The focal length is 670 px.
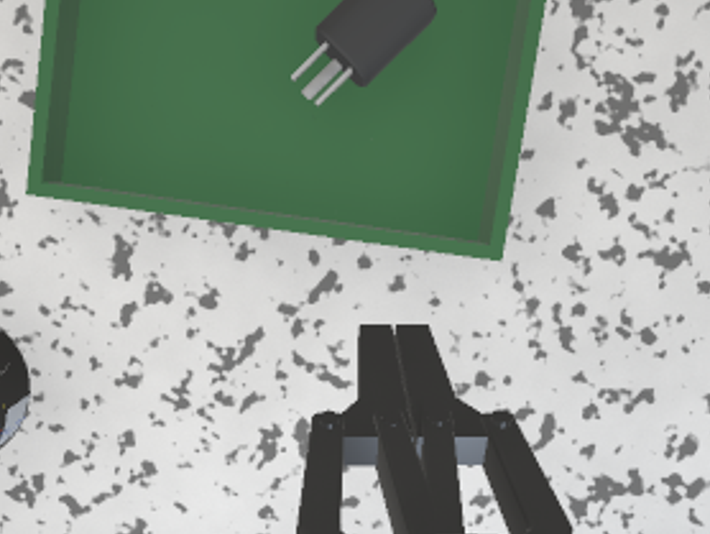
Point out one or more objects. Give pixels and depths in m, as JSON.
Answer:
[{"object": "charger", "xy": [369, 29], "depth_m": 0.236}, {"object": "tray", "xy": [233, 8], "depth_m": 0.261}]

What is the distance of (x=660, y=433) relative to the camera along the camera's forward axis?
0.294 meters

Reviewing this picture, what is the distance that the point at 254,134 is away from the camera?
0.267 m

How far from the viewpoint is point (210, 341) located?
10.95 inches

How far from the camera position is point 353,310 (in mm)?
280

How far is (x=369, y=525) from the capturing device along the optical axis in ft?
0.956

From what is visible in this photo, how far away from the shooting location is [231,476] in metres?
0.285

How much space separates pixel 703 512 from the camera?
0.983 feet
